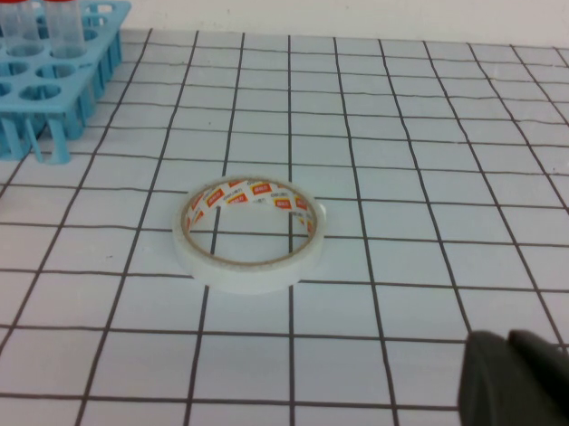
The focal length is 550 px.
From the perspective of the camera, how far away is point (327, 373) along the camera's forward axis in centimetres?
27.7

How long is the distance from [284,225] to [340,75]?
239 mm

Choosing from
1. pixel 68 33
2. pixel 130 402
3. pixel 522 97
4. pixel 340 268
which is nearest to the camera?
pixel 130 402

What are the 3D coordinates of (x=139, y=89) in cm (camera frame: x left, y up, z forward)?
(13.0, 11.1, 49.4)

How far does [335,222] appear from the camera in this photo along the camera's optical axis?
1.226 ft

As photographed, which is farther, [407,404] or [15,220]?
[15,220]

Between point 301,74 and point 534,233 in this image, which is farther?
point 301,74

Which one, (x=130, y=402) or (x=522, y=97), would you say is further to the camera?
(x=522, y=97)

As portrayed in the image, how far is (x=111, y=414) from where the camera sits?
250 millimetres

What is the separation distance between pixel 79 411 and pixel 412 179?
282 mm

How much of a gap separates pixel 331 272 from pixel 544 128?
0.940 feet

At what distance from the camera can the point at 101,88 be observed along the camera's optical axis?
0.478 meters

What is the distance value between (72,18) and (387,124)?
268 millimetres

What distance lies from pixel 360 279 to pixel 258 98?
0.236m

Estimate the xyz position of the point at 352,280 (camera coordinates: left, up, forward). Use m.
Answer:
(-0.041, -0.041, 0.331)

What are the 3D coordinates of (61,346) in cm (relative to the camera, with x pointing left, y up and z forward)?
(11.3, -6.8, 27.6)

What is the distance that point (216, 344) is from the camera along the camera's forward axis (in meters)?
0.285

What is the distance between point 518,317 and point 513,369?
248 mm

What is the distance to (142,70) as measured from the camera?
1.720 ft

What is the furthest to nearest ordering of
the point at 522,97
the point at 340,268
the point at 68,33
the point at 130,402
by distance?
the point at 522,97, the point at 68,33, the point at 340,268, the point at 130,402

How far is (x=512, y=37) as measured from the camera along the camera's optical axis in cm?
65.3

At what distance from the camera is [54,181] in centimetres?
38.1

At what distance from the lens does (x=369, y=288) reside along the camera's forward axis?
326mm
